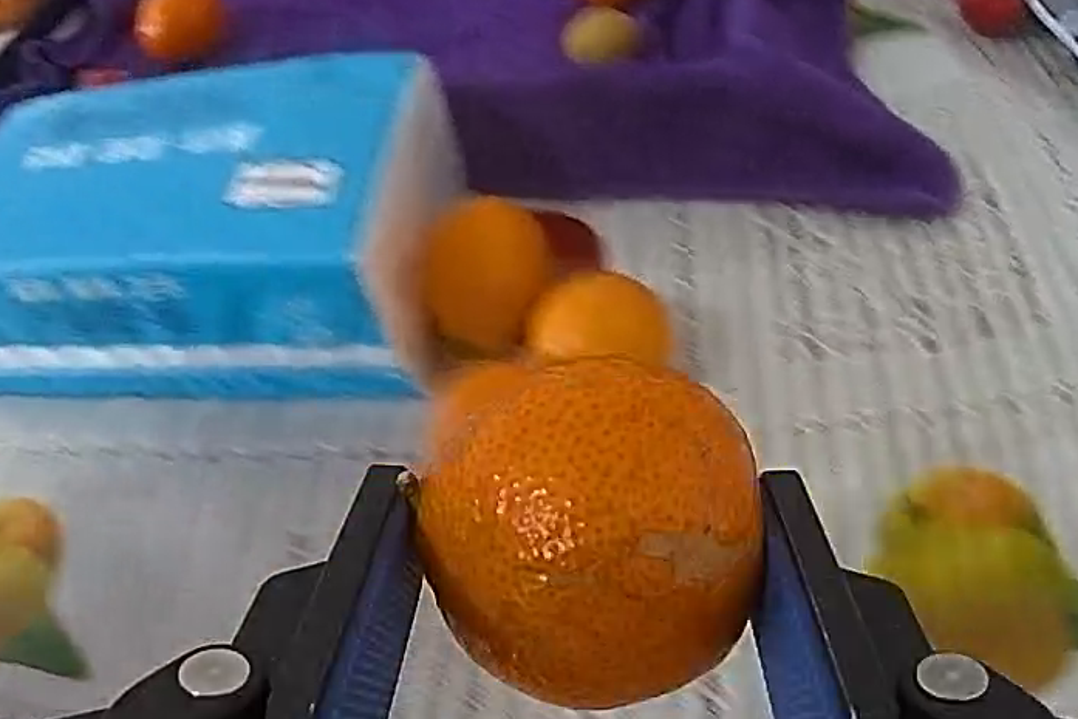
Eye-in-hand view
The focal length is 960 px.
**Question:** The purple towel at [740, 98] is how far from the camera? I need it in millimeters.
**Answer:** Roughly 272 millimeters.

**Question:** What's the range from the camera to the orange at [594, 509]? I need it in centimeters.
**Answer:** 10.0 centimeters, roughly.

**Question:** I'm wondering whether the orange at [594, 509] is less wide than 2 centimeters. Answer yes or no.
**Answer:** no

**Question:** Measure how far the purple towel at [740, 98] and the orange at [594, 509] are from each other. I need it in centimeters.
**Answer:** Approximately 19.1 centimeters.

